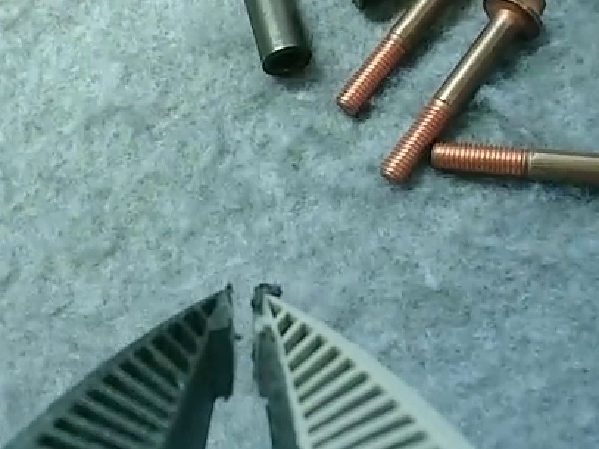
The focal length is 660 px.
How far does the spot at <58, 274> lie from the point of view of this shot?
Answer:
232 mm
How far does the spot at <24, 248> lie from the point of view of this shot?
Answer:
238 mm
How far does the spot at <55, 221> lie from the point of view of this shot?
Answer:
238 mm
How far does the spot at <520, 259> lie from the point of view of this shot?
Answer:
203 mm
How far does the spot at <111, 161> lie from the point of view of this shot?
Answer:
240 mm
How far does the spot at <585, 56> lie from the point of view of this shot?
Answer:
215 mm
